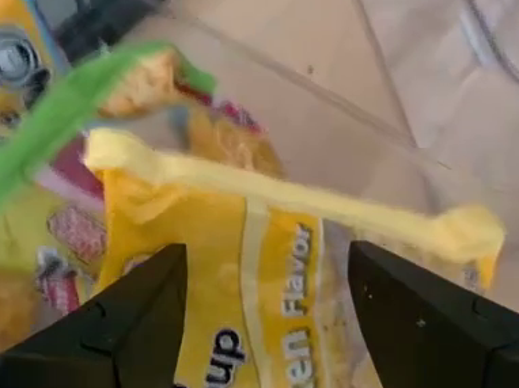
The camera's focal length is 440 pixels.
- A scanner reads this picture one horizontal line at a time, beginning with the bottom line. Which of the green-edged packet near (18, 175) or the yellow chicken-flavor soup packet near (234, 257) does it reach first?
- the yellow chicken-flavor soup packet
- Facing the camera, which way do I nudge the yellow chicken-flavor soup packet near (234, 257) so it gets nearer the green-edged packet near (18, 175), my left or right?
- right
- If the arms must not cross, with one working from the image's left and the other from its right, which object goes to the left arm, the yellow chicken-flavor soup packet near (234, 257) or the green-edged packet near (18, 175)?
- the green-edged packet
